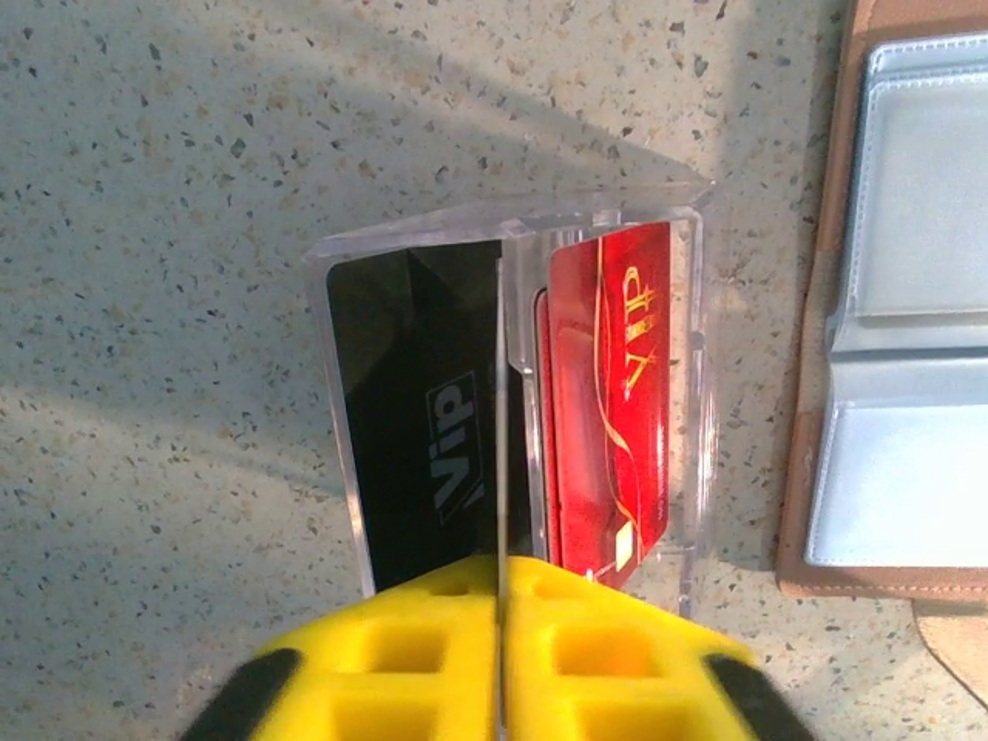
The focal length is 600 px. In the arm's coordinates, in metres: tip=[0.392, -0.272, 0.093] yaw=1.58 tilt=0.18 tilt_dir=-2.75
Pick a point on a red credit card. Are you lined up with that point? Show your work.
Red credit card: at (610, 400)
Spot straight below the gripper: (509, 524)
Error right in the picture ≈ 0.019 m
Error up in the picture ≈ 0.017 m
Picture right, in the arm's axes = (cos(yaw), sin(yaw)) = (cos(1.58), sin(1.58)) = (-0.009, 1.000)
Picture up, in the arm's axes = (-sin(yaw), cos(yaw)) = (-1.000, -0.009)
Move = error right · picture right + error up · picture up = 0.019 · (-0.009, 1.000) + 0.017 · (-1.000, -0.009) = (-0.017, 0.019) m
New position = tip + move = (0.392, -0.272) + (-0.017, 0.019) = (0.375, -0.253) m
Distance to move = √((-0.017)² + 0.019²) = 0.025 m
Lined up (within 0.02 m)? 0.025 ≥ 0.02, so no
